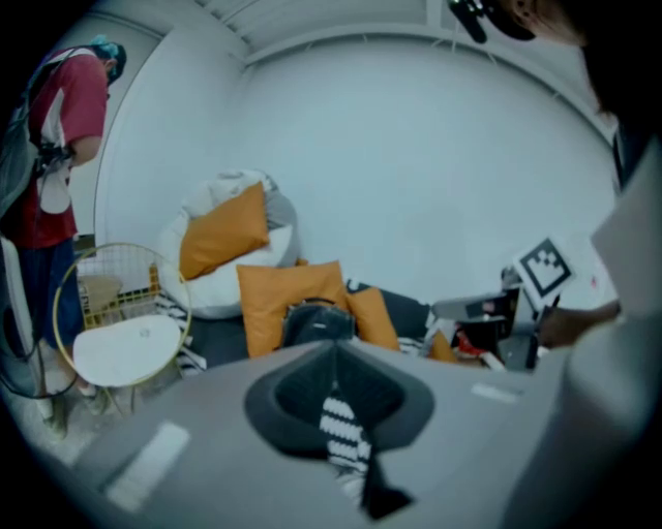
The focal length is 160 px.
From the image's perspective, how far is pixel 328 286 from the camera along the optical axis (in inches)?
28.12

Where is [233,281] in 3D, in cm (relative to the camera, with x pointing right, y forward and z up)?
(-39.1, 56.0, -6.5)

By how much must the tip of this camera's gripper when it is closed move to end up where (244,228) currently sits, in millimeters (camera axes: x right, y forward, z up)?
(-344, 439, 194)

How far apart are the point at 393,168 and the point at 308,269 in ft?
2.31

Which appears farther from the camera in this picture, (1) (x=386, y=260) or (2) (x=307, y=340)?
(1) (x=386, y=260)

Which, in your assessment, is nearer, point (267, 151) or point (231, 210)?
point (231, 210)

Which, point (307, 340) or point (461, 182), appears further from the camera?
point (461, 182)

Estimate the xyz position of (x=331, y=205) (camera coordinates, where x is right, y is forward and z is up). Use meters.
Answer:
(0.000, 0.875, 0.352)

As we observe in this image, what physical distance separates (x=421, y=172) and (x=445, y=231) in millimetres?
348

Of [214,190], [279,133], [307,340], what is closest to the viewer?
[307,340]

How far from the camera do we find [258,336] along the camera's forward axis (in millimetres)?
482

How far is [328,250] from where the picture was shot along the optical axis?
3.008 feet

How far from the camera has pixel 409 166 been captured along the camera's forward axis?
71.5 cm

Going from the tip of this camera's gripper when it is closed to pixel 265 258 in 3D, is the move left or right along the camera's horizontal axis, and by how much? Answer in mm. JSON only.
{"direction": "left", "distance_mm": 271}

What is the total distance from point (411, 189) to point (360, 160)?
1.079 ft

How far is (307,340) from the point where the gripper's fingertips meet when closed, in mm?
408

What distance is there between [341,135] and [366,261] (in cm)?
78.9

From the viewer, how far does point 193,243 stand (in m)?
0.57

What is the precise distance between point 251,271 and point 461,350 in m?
0.87

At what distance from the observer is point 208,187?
0.70 m

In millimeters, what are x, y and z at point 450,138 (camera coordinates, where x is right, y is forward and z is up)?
(678, 612, 723)

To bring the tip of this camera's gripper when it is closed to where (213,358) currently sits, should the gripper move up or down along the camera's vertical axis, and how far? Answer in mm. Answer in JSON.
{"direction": "down", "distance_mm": 301}

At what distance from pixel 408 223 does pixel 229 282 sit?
89.1 centimetres

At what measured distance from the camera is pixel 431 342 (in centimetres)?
65.3

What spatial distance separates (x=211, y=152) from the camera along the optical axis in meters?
1.13

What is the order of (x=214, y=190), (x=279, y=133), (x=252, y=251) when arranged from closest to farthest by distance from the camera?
(x=252, y=251) → (x=214, y=190) → (x=279, y=133)

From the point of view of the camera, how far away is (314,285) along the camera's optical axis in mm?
651
